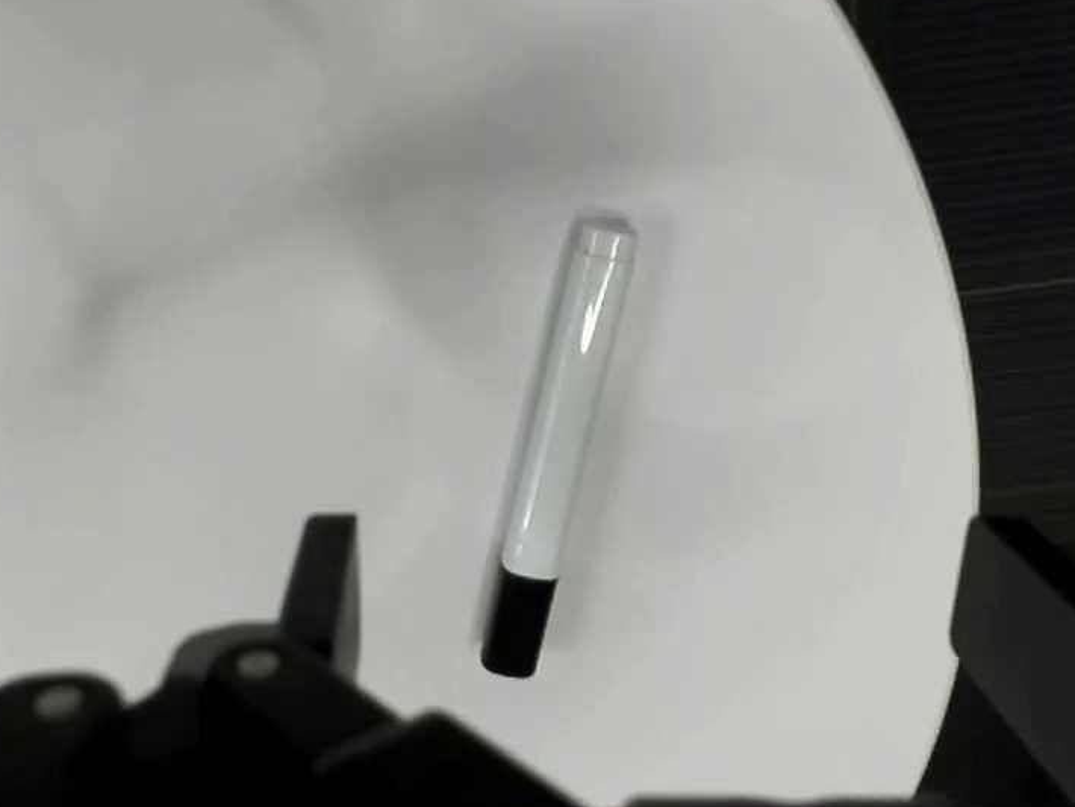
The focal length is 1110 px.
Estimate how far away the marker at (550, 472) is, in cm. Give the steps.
Actual size ≈ 14.4 cm
Opposite edges: (506, 674), (607, 215)
Apparent size = √((607 - 506)² + (674 - 215)²) = 470 px
Depth = focal length · actual size / apparent size = 1110 · 14.4 / 470 = 34.0 cm
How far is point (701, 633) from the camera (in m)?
0.369
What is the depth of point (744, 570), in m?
0.362
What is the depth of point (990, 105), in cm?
104.4
